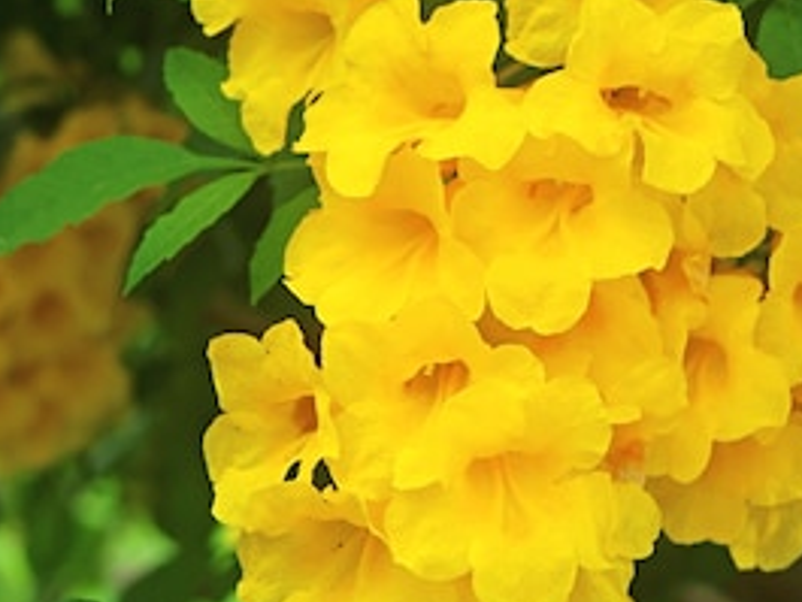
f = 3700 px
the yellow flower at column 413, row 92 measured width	3.8 cm
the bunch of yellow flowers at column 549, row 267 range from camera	62.7 cm
